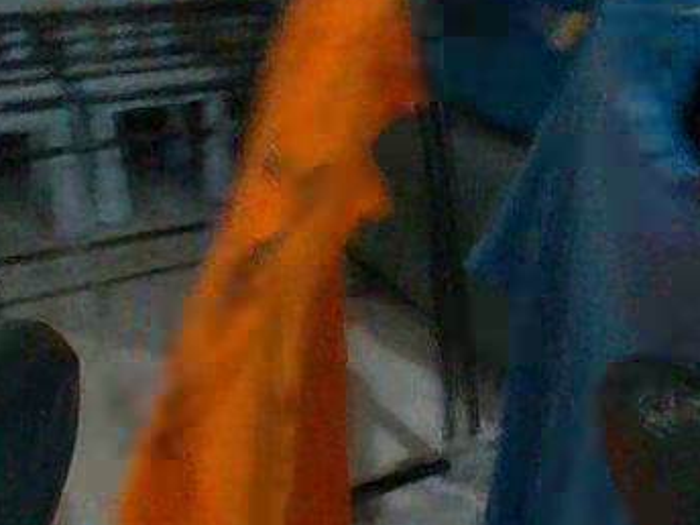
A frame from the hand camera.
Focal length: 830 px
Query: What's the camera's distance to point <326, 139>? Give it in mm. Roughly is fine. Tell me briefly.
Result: It's roughly 351 mm from the lens.
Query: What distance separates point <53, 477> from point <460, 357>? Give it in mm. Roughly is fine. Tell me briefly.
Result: Around 1024 mm, point to point.
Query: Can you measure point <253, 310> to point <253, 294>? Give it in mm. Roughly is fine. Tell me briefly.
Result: Around 6 mm.
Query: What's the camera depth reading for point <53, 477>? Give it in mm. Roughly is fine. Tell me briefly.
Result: Maybe 91 mm.
